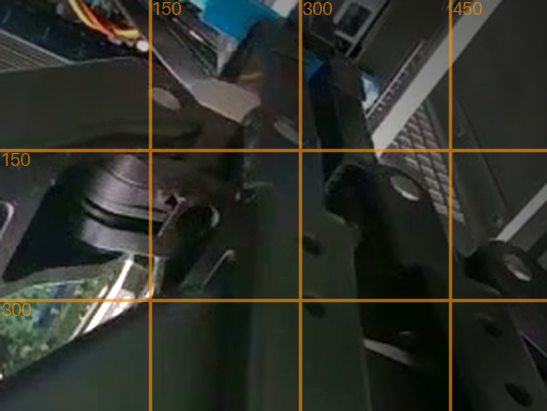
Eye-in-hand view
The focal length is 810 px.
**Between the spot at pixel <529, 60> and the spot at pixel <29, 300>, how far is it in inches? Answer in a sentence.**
A straight line from the spot at pixel <29, 300> to the spot at pixel <529, 60> would be 11.2 in long.

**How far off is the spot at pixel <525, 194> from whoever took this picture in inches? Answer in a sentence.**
The image puts the spot at pixel <525, 194> at a depth of 9.8 in.

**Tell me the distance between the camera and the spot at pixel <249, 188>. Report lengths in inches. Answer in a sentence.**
The spot at pixel <249, 188> lies at roughly 3.9 in from the camera.

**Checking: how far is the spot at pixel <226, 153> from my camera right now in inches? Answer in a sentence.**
The distance between the lens and the spot at pixel <226, 153> is 4.5 in.

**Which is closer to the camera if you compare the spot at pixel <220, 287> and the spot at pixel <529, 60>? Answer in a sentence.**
Of the spot at pixel <220, 287> and the spot at pixel <529, 60>, the one in front from the camera's view is the spot at pixel <220, 287>.

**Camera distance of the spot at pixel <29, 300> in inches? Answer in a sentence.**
The image puts the spot at pixel <29, 300> at a depth of 16.9 in.

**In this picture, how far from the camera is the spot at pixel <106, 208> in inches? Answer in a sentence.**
The depth of the spot at pixel <106, 208> is 4.2 in.

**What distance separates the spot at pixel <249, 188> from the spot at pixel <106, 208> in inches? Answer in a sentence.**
Measured point to point, the spot at pixel <249, 188> and the spot at pixel <106, 208> are 0.8 in apart.

